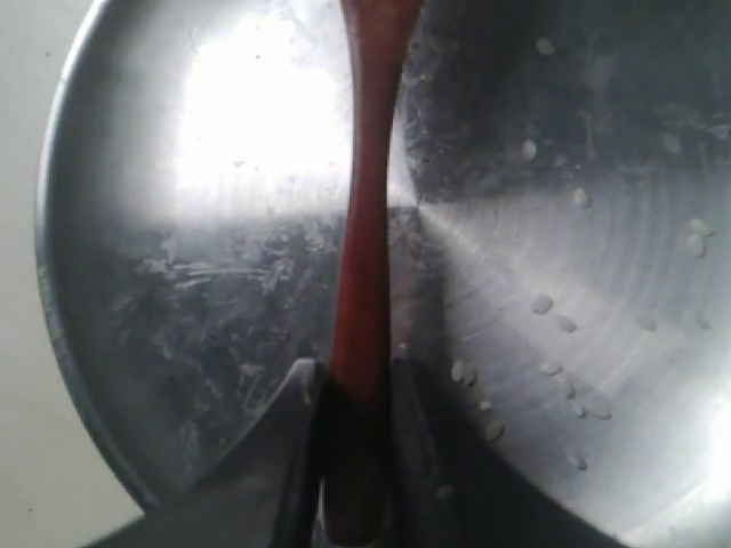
### Please tell me the depth of the surface at (x=27, y=238) as seen from the camera. Roughly is fine.
17 centimetres

### Along the viewing direction, how far away is the surface at (x=466, y=155)? Roughly is fine.
14 centimetres

### How far back from the lens is the surface at (x=320, y=109)? Roughly is fine.
15 centimetres

### The surface at (x=452, y=499) — depth? Roughly is fine.
7 centimetres

### What is the depth value of the surface at (x=408, y=312)? Roughly is fine.
14 centimetres

### What's the 3D distance the surface at (x=256, y=145) to the surface at (x=408, y=312)? Roughly is fine.
6 centimetres

